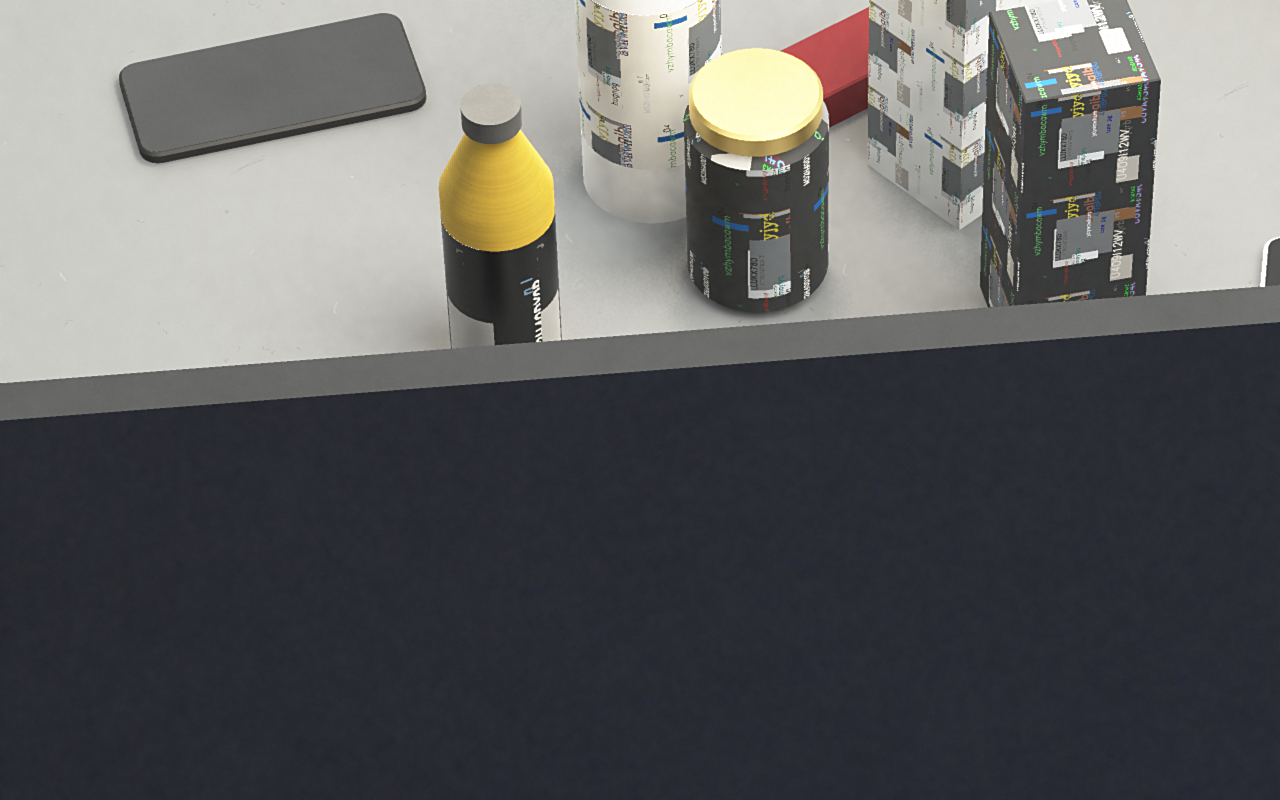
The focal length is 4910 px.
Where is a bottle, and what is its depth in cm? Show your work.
Pixel: (498, 229)
Edge pixels: (441, 218), (554, 209)
Apparent size = sqrt((554 - 441)^2 + (218 - 209)^2) = 113 px
True size ≈ 5.7 cm
Depth = focal length * true size / apparent size = 4910 * 5.7 / 113 = 247.7 cm
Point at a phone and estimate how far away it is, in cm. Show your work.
Pixel: (271, 87)
Edge pixels: (129, 116), (414, 58)
Apparent size = sqrt((414 - 129)^2 + (116 - 58)^2) = 291 px
True size ≈ 16.0 cm
Depth = focal length * true size / apparent size = 4910 * 16.0 / 291 = 270.0 cm
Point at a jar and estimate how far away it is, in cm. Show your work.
Pixel: (757, 180)
Edge pixels: (756, 49), (756, 311)
Apparent size = 311 - 49 = 262 px
True size ≈ 14.0 cm
Depth = focal length * true size / apparent size = 4910 * 14.0 / 262 = 262.4 cm
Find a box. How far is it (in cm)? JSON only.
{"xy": [1067, 154], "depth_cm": 243.3}
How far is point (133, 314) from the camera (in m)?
2.591
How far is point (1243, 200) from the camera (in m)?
2.628
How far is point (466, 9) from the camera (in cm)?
274.8
